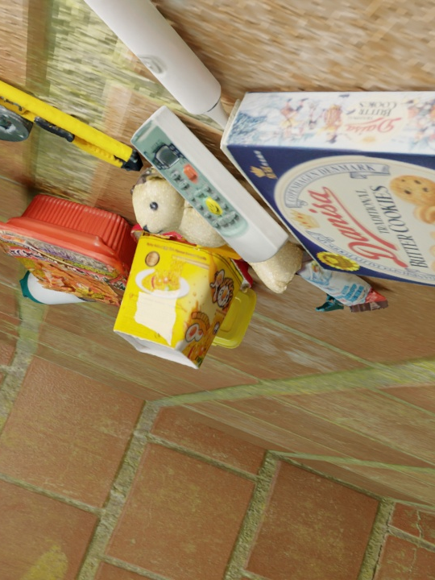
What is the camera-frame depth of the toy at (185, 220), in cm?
61.5
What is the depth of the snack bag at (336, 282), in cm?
68.7
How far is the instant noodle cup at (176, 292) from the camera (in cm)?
74.9
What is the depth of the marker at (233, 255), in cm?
69.7
